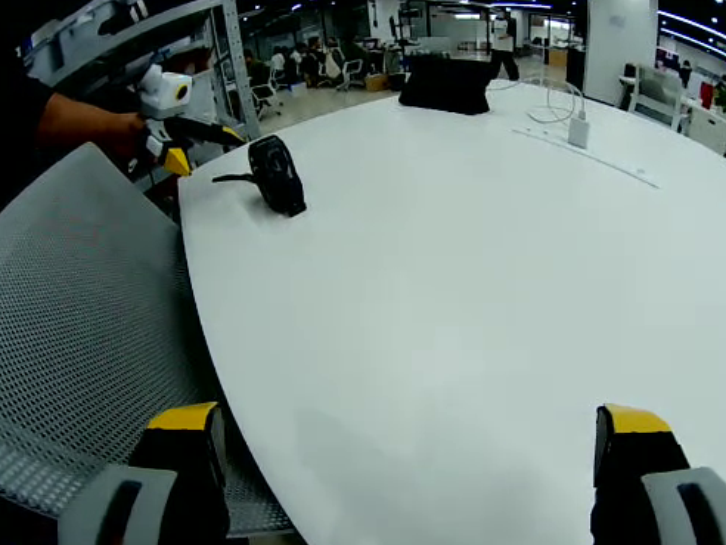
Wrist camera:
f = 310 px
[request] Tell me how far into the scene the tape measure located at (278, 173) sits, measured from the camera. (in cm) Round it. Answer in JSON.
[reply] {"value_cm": 35}
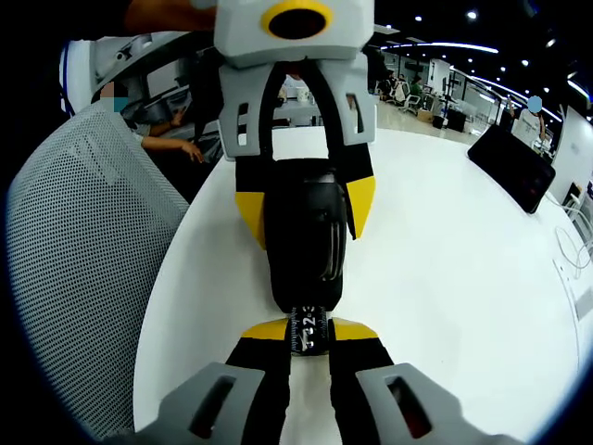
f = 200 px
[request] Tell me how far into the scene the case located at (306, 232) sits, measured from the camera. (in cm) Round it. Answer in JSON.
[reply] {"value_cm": 10}
